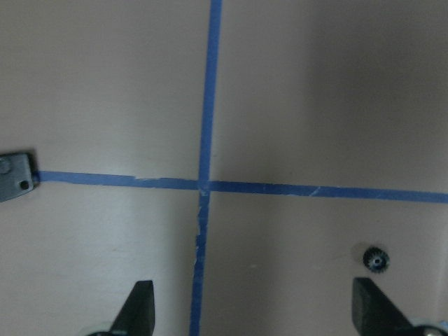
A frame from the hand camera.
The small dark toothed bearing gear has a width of one inch.
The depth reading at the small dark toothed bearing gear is twelve inches.
